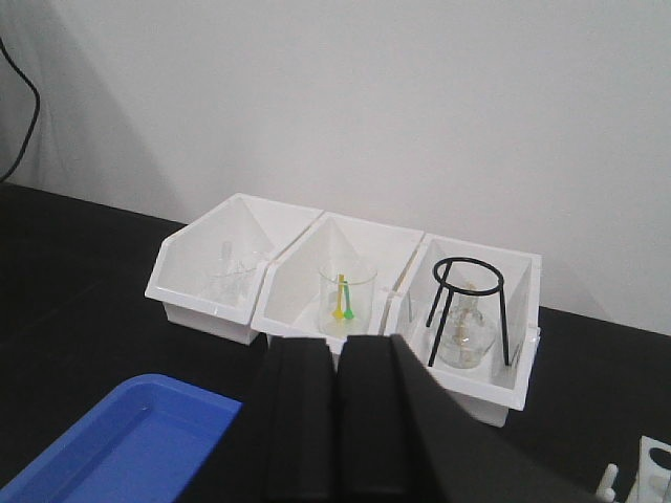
- Work out how far the point at <430, 35> is from the camera's viewpoint. In millimeters, please.
= 698
- Estimate the extra distance from the camera to the point at <160, 193> compared with the point at <454, 316>. In millimeters, please.
= 384
- what is distance of the point at <382, 454> to the camera
In millimeters, please.
= 81
- Has the point at <440, 380> got more than 900 millimeters of space between it and the camera? (Y/N)
= N.
- Of the point at <498, 476> and the point at <19, 206>, which is a longer way from the camera?
= point at <19, 206>
- What's the 3D distance the point at <382, 454> to the point at <440, 380> in millimeters?
= 499
- What distance separates the point at <430, 35> from the point at <454, 316> in millimeters?
= 375
